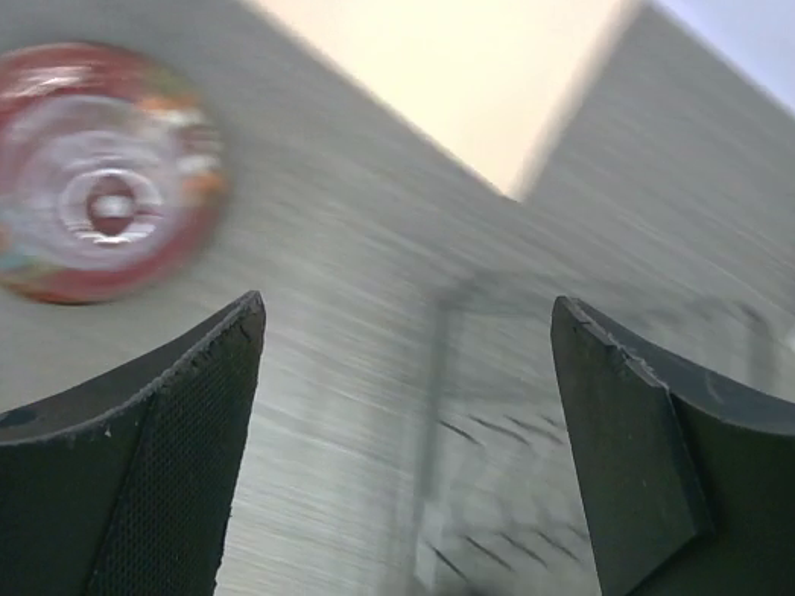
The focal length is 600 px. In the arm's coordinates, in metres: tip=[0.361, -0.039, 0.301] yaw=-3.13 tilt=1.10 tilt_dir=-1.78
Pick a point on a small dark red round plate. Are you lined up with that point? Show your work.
Small dark red round plate: at (82, 181)
Going straight down, the gripper lands at: (245, 328)
Error right in the image ≈ -0.104 m
Error up in the image ≈ 0.088 m
Image right, in the arm's axes = (cos(yaw), sin(yaw)) = (cos(-3.13), sin(-3.13)) = (-1.000, -0.012)
Image up, in the arm's axes = (-sin(yaw), cos(yaw)) = (0.012, -1.000)
Move = error right · image right + error up · image up = -0.104 · (-1.000, -0.012) + 0.088 · (0.012, -1.000) = (0.105, -0.087) m
Target = tip + move = (0.361, -0.039) + (0.105, -0.087) = (0.466, -0.126) m
Distance to move = √(0.105² + (-0.087)²) = 0.136 m
Lined up (within 0.02 m)? 0.136 ≥ 0.02, so no
